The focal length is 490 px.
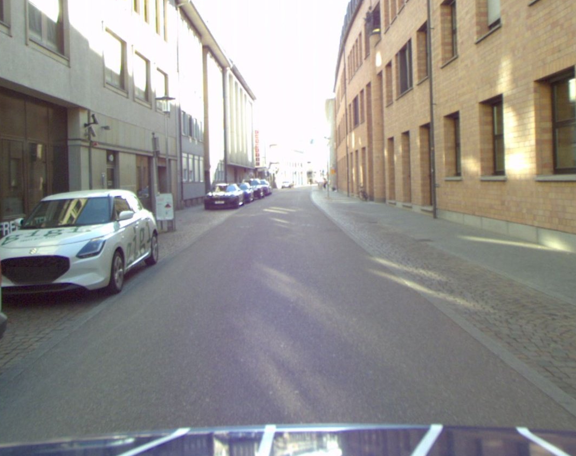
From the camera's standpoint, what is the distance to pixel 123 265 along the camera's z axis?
7.32 metres

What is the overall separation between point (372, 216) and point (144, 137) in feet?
33.3

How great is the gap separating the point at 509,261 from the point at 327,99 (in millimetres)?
67507

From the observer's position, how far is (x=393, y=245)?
12466 millimetres

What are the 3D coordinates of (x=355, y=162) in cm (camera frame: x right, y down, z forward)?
(491, -493, 3617)

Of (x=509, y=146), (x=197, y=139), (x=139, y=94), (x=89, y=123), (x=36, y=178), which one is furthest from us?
(x=197, y=139)

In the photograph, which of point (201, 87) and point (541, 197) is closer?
point (541, 197)

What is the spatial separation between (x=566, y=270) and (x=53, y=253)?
8.22 metres

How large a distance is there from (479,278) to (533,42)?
5.52 meters

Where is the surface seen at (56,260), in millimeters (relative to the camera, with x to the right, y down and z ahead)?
(-2949, 392, 6195)

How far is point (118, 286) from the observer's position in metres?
7.10

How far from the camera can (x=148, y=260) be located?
886 centimetres

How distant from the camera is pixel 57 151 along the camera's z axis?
1388 centimetres

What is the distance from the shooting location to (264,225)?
17.1 metres

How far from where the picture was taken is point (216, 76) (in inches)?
1499

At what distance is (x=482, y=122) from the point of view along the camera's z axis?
13404 mm

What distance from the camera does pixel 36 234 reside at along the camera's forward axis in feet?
23.0

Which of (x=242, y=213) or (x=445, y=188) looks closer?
(x=445, y=188)

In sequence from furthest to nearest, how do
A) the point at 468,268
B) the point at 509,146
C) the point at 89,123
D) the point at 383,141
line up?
1. the point at 383,141
2. the point at 89,123
3. the point at 509,146
4. the point at 468,268

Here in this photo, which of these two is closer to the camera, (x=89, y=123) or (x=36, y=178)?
(x=36, y=178)

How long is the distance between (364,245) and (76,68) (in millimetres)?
9653

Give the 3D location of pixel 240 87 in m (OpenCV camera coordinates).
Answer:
(-5.02, -14.57, 49.52)

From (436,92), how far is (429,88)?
88 centimetres
